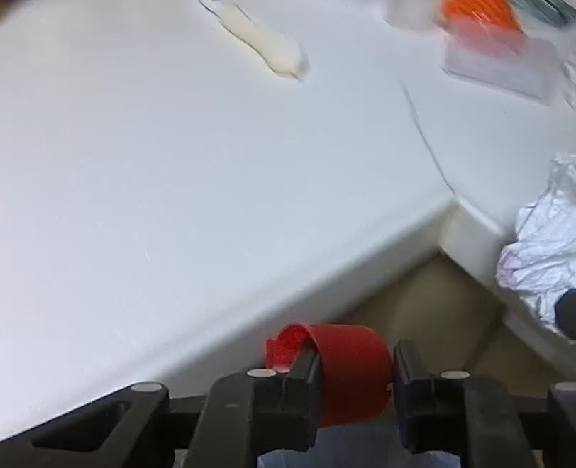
1. Please report the distance between the lens and the red plastic cap located at (342, 367). Round it. Use a full sentence.
Along the camera's viewing axis, the red plastic cap located at (342, 367) is 6 in out.
2. I want to know how far the white counter located at (92, 171) is from the camera. Round it. Use a full sentence.
Measured from the camera, the white counter located at (92, 171) is 10 in away.
3. The surface at (410, 208) and the surface at (347, 24): which one is nearer to the camera? Use a full sentence.
In the depth comparison of the surface at (410, 208) and the surface at (347, 24), the closer one is the surface at (410, 208).
4. What's the distance between the surface at (574, 269) and the surface at (347, 24)? Round it. Use a full sentence.
The surface at (574, 269) and the surface at (347, 24) are 12 in apart.
